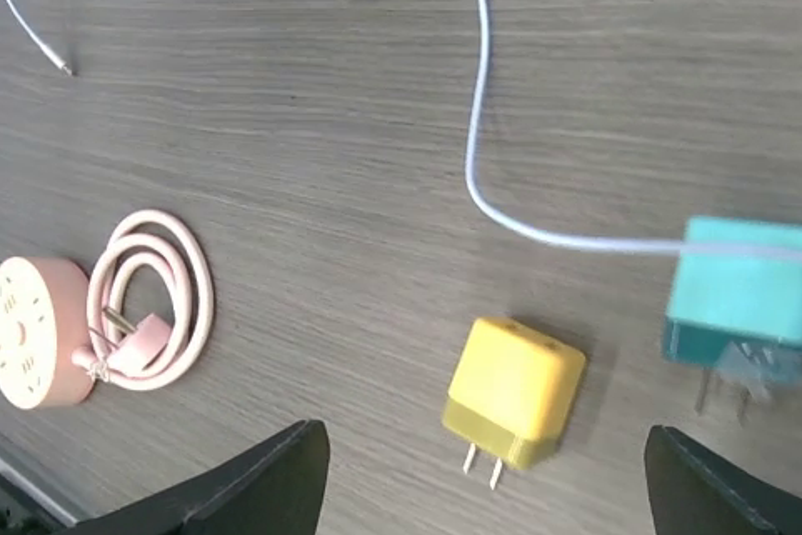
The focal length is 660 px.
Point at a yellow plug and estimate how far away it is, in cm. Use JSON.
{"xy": [514, 387], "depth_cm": 23.1}
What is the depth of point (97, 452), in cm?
43.7
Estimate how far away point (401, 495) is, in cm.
29.6
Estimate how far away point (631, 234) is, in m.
0.232
